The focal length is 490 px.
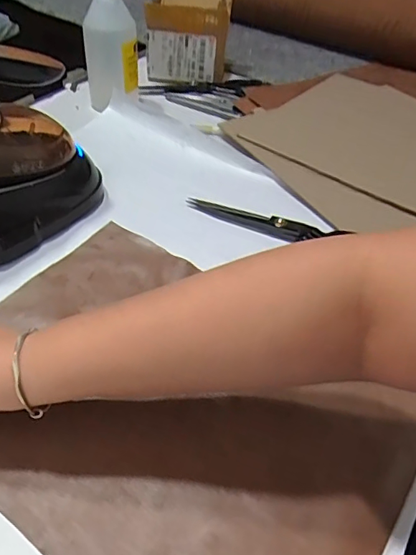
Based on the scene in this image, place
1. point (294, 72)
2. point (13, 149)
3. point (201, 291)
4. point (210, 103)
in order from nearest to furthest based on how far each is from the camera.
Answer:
point (201, 291) < point (13, 149) < point (210, 103) < point (294, 72)

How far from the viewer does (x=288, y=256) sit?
1.066ft

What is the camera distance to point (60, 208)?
1.935 ft

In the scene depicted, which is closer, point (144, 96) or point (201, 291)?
point (201, 291)

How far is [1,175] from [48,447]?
28.5 cm

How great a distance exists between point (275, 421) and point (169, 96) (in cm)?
62.0

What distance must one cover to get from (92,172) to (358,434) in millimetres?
433

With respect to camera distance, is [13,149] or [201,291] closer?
[201,291]

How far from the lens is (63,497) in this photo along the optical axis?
349 millimetres

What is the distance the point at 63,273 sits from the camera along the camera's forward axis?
20.45 inches

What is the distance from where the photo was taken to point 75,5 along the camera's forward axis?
1176 mm

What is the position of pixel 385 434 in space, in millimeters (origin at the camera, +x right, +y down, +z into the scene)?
(150, 133, 415)

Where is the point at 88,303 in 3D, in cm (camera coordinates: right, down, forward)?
(-12.2, 2.7, 49.2)

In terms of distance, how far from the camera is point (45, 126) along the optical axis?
0.593 meters

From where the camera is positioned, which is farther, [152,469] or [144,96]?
[144,96]

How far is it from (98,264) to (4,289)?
0.103 meters

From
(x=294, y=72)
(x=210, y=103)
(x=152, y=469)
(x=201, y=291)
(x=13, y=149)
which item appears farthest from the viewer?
(x=294, y=72)

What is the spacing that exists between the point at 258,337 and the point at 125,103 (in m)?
0.566

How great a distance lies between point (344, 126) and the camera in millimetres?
852

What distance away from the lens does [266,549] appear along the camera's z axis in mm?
332

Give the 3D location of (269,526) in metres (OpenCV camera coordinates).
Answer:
(0.045, 0.179, 0.344)

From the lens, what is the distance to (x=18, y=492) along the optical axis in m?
0.345

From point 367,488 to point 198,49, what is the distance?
0.730 m
